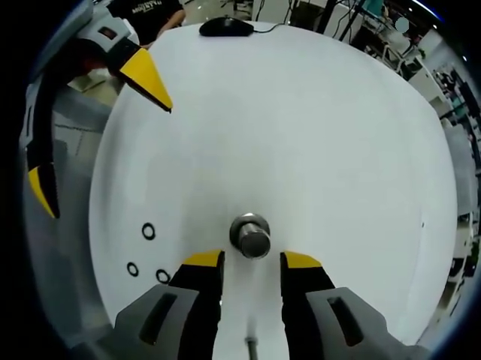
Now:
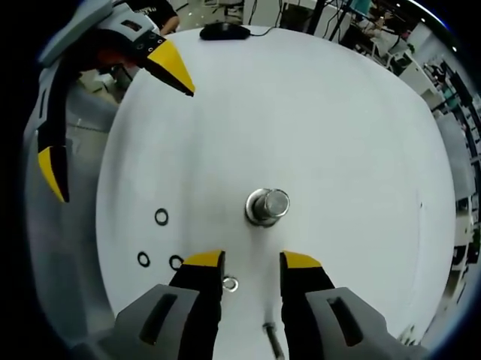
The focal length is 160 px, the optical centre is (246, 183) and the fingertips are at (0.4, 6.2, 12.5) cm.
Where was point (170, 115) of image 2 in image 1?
[162, 120]
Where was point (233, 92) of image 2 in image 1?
[230, 95]
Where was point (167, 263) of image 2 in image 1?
[155, 275]
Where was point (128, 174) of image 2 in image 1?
[120, 178]
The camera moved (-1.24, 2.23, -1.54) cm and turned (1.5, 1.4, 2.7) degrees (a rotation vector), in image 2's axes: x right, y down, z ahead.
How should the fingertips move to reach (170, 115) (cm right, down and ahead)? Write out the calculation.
In image 1: (162, 120)
Lens distortion: too large to triangulate
Estimated depth ≈ 18.3 cm
Right of the camera ≈ -10.1 cm
Down from the camera ≈ -9.2 cm
From the fingertips = (right, down, depth) − fingertips = (-10.1, -9.2, 18.3) − (0.4, 6.2, 12.5) = (-10.5, -15.4, 5.8) cm
If I closed now, would that point be between the fingertips? no
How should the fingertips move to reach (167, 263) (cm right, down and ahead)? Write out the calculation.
In image 1: (155, 275)
Lens distortion: too large to triangulate
Estimated depth ≈ 14.3 cm
Right of the camera ≈ -8.5 cm
Down from the camera ≈ 8.7 cm
From the fingertips = (right, down, depth) − fingertips = (-8.5, 8.7, 14.3) − (0.4, 6.2, 12.5) = (-8.9, 2.5, 1.8) cm
If I closed now, would that point be between the fingertips? no
